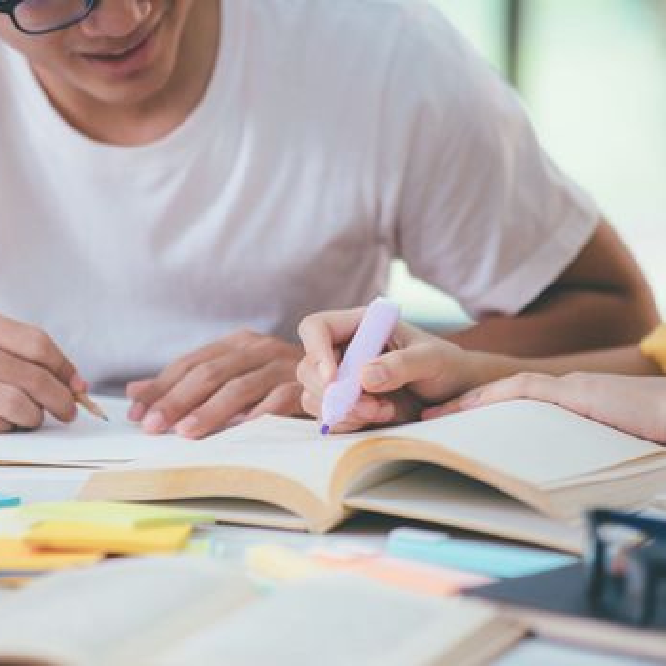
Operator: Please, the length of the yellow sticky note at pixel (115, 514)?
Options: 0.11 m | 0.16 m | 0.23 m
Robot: 0.11 m
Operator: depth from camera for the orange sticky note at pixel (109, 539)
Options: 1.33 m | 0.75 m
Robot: 1.33 m
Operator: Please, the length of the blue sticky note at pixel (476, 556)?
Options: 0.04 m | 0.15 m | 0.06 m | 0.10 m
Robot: 0.10 m
